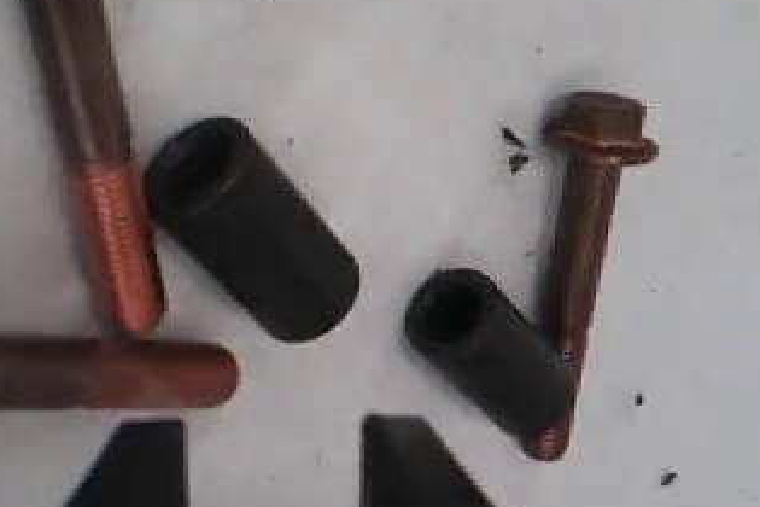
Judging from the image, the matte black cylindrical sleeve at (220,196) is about 37 mm long.
